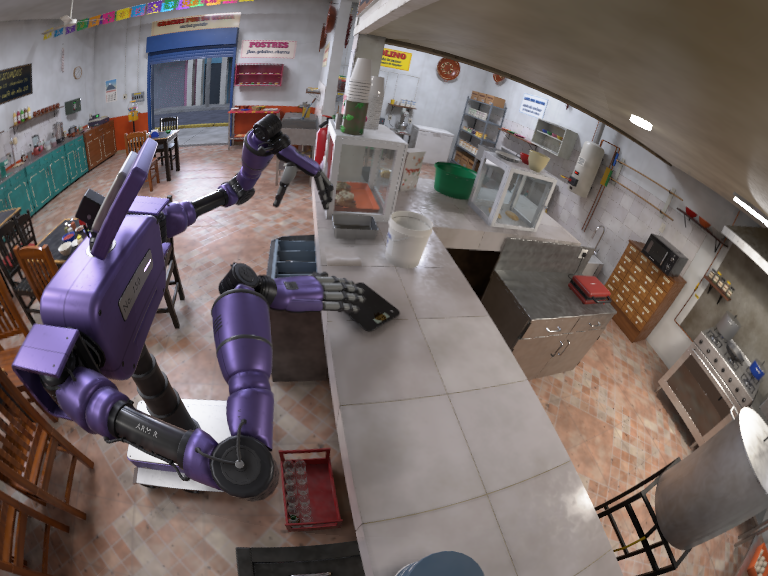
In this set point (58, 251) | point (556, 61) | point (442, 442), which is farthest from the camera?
point (58, 251)

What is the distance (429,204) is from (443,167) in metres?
0.57

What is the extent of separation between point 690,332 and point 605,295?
2.12 metres

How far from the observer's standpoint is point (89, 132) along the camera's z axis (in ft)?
12.96

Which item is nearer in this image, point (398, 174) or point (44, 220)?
point (398, 174)

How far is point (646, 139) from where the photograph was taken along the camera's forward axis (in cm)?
186.0

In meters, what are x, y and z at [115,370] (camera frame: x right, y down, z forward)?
(-0.705, 0.217, 0.602)

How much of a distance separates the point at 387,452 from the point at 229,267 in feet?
8.74

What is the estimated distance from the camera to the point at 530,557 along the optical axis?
0.52 meters

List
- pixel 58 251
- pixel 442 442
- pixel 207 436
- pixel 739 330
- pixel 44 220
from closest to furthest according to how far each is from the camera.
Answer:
pixel 207 436, pixel 442 442, pixel 58 251, pixel 739 330, pixel 44 220

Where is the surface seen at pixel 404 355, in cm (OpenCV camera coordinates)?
(6.6, 21.8, 100.6)

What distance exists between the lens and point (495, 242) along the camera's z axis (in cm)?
198.9

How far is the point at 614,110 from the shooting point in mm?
1386

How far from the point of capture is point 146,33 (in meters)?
3.85

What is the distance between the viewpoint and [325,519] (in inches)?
52.85

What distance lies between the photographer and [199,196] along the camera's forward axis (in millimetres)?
3945

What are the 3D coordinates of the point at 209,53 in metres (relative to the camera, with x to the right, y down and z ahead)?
(-3.675, -4.938, 4.666)

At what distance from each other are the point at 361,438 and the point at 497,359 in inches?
22.42

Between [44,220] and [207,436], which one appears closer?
[207,436]

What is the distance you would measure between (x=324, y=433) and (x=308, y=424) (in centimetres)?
11.6

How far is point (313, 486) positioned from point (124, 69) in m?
8.53

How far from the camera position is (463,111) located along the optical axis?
6.88 m
